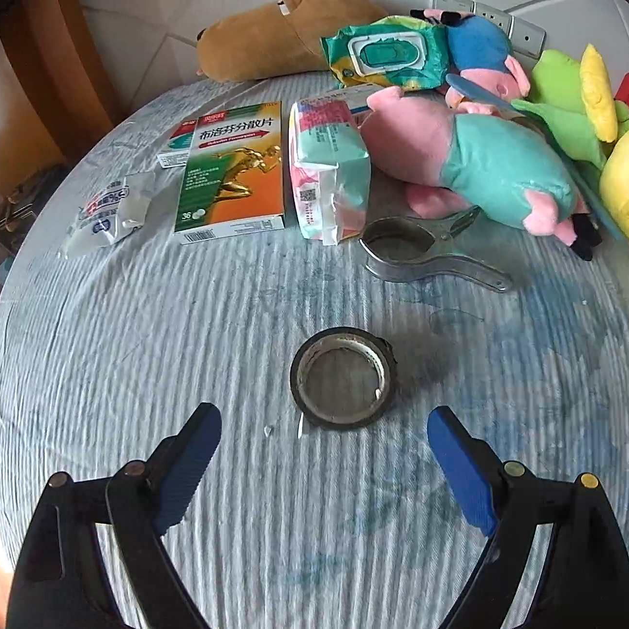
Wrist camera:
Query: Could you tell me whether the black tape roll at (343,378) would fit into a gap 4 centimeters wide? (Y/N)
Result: N
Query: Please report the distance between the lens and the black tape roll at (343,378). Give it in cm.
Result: approx. 16.7 centimeters
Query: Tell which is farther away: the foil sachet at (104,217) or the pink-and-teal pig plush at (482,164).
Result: the foil sachet
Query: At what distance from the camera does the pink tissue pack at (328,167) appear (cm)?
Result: approx. 13.9 centimeters
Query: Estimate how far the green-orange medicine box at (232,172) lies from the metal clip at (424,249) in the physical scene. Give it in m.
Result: approx. 0.155 meters
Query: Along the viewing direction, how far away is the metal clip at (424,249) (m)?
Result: approx. 0.187 meters
